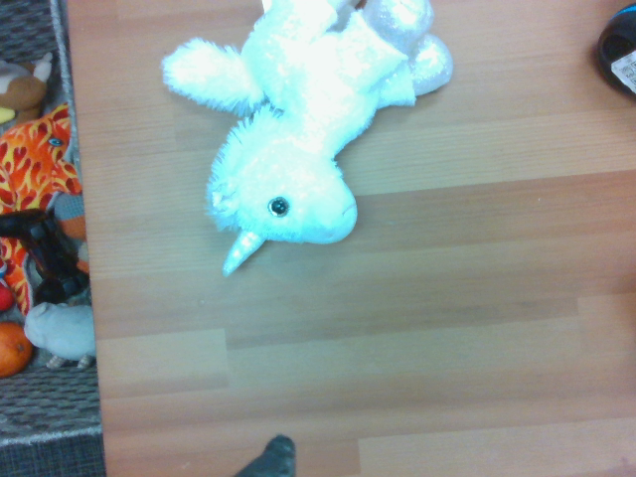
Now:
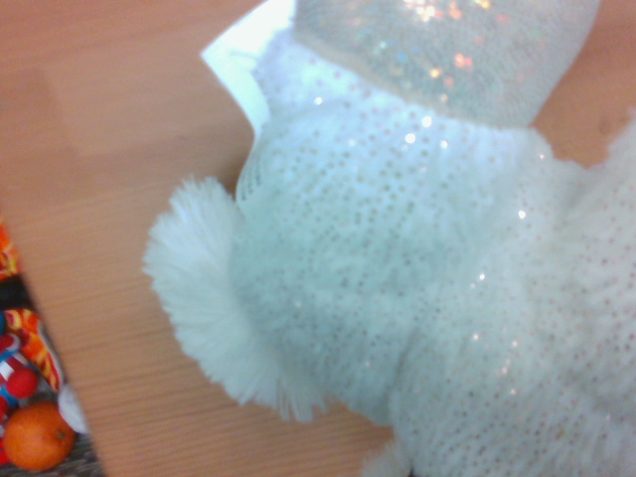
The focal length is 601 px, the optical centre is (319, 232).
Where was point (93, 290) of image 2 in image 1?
[106, 81]
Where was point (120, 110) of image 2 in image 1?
[134, 0]
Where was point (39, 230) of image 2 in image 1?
[87, 48]
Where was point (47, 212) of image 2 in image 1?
[93, 40]
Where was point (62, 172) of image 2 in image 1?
[103, 23]
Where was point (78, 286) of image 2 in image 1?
[99, 78]
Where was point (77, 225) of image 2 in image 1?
[105, 48]
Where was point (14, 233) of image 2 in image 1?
[76, 48]
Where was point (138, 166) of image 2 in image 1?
[137, 25]
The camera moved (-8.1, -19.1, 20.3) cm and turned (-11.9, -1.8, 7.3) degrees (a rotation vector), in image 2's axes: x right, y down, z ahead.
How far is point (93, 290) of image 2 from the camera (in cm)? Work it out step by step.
In image 1: (106, 81)
Lens distortion: small
Without the rotation = (106, 81) rotated by (11.9, 1.8, -7.3) degrees = (86, -28)
Shift in y = -28 - 290 = -318 px
Pixels from centre = -28 - 232 = -260 px
Depth = (focal length × move down - pixels from centre × move ahead) / shift = (601 × (-19.1) - (-260) × 20.3) / (-318) = (-11479.1 - (-5278)) / (-318) = -6201.1 / (-318) = 19.5 cm
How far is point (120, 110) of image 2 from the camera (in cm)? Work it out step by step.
In image 1: (134, 0)
Lens distortion: small
Without the rotation = (134, 0) rotated by (11.9, 1.8, -7.3) degrees = (97, -126)
Shift in y = -126 - 110 = -236 px
Pixels from centre = -126 - 232 = -358 px
Depth = (focal length × move down - pixels from centre × move ahead) / shift = (601 × (-19.1) - (-358) × 20.3) / (-236) = (-11479.1 - (-7267.4)) / (-236) = -4211.7 / (-236) = 17.8 cm
